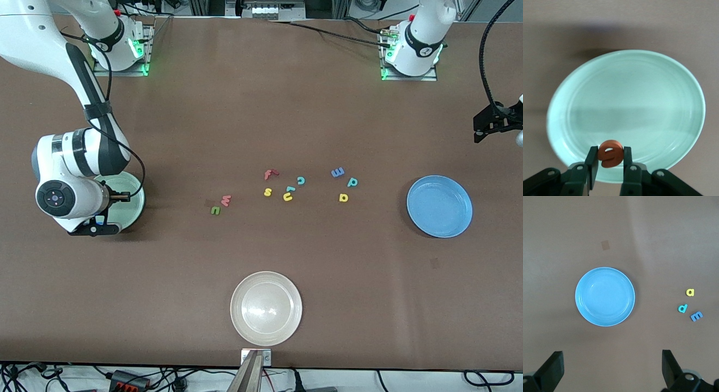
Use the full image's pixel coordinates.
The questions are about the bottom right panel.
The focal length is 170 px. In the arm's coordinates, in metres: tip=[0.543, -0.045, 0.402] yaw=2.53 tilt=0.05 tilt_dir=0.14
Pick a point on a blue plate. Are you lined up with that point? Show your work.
Blue plate: pixel (604, 296)
Where the gripper would land: (625, 294)
Offset right in the picture ~ -0.070 m
Offset up in the picture ~ -0.006 m
Picture right, in the arm's axes = (cos(yaw), sin(yaw)) = (cos(2.53), sin(2.53)) = (-0.819, 0.574)
Picture up, in the arm's axes = (-sin(yaw), cos(yaw)) = (-0.574, -0.819)
Move = offset right * picture right + offset up * picture up = -0.070 * (-0.819, 0.574) + (-0.006) * (-0.574, -0.819) = (0.061, -0.035) m
Target = tip + move = (0.543, -0.045) + (0.061, -0.035) = (0.604, -0.080) m
Distance to move = sqrt(0.061**2 + (-0.035)**2) = 0.070 m
Lined up (within 0.02 m)? 0.070 >= 0.02, so no
